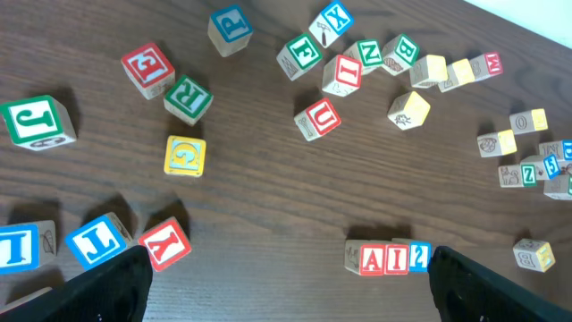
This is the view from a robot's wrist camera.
Prompt: fingertips—the blue block at <19, 235> distance? Use cm. A rough figure will do. Return JSON.
Response: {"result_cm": 21}

Prompt: How long is a straight line from the fingertips to the yellow block at <185, 152>? Use cm. A rough figure will do. Return JSON.
Response: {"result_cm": 17}

